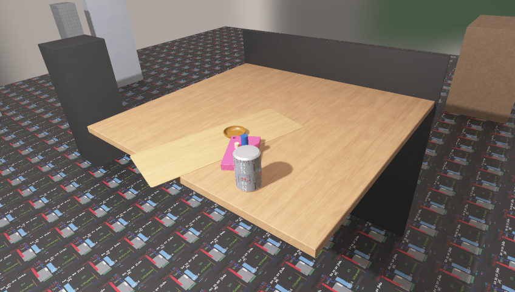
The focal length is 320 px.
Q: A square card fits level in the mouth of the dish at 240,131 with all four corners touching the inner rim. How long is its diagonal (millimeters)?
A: Approximately 77 mm
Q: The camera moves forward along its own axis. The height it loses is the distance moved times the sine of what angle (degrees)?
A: Approximately 31 deg
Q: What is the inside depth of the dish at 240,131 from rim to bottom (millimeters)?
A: Approximately 14 mm
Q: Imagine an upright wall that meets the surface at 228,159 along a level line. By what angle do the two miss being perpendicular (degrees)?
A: Approximately 0 deg
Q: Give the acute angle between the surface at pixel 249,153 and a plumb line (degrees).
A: Approximately 90 deg
